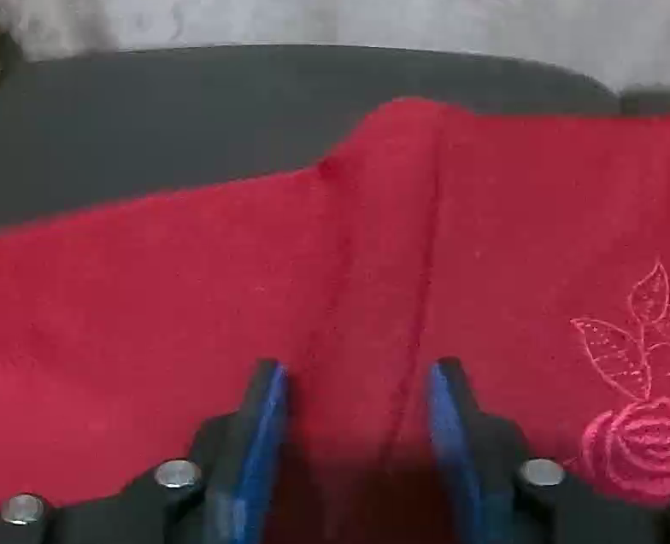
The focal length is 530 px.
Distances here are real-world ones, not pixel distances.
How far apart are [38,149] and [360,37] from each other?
0.197 metres

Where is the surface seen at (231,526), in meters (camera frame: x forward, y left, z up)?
(0.071, 0.016, -0.038)

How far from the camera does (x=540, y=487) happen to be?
74mm

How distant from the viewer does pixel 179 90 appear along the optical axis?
0.282 meters

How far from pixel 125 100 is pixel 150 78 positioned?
0.074 ft

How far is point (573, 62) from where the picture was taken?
9.68 inches

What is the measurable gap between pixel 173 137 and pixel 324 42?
0.103 meters

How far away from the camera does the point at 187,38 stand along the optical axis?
303 mm

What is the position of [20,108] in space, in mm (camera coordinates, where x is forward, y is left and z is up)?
(293, 211, 105)

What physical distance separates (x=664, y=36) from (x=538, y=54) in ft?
0.235

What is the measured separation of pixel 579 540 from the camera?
0.062 m

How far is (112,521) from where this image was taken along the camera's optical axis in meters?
0.069

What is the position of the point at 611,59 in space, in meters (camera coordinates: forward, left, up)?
(0.236, -0.148, 0.112)

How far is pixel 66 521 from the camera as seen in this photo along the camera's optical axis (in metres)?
0.070

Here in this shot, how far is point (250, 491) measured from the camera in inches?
3.21

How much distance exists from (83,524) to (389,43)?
0.892 ft

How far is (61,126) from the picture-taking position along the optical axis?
0.901 ft

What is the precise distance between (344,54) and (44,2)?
22.6 centimetres
